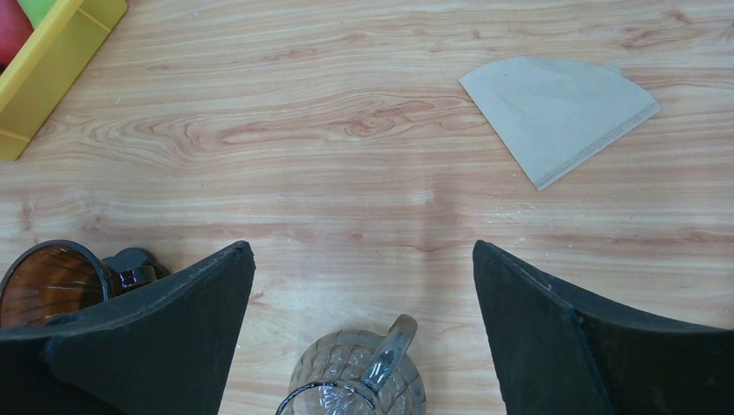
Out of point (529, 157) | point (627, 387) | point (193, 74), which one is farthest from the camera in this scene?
point (193, 74)

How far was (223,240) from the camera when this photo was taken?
0.352m

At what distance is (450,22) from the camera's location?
0.341m

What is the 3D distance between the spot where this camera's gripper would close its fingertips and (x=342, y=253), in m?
0.182

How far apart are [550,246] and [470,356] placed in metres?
0.109

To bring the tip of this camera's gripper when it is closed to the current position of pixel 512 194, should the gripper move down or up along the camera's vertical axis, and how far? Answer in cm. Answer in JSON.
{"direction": "up", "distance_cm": 2.7}

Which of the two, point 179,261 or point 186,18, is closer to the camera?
point 179,261

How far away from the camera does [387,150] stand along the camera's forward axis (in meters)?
0.335

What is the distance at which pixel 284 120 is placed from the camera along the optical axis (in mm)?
358

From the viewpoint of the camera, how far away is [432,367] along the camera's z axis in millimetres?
302

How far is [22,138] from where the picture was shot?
15.55 inches

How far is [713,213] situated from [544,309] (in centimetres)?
29.4

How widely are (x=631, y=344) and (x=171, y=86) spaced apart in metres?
0.436

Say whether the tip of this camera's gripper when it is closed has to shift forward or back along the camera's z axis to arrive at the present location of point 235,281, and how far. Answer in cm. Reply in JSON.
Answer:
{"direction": "back", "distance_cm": 1.9}

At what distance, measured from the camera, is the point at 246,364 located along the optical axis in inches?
13.02

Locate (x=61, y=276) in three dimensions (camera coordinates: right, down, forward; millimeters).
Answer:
(-266, 62, 323)

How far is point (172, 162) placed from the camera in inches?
14.76

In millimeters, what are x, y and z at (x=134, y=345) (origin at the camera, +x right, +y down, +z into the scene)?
(-46, 28, 74)

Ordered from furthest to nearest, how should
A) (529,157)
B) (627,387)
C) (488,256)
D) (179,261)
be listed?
(179,261) → (529,157) → (488,256) → (627,387)

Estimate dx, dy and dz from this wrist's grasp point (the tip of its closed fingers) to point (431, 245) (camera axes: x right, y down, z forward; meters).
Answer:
(0.064, 0.016, 0.167)

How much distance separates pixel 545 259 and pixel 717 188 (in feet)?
0.454

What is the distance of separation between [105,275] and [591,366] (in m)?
0.315

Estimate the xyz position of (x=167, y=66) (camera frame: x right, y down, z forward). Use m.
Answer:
(-0.209, -0.149, 0.393)

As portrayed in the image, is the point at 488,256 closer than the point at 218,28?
Yes

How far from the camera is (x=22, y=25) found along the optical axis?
375mm

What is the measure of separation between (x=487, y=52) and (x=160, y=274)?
1.182ft

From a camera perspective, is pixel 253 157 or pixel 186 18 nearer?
pixel 253 157
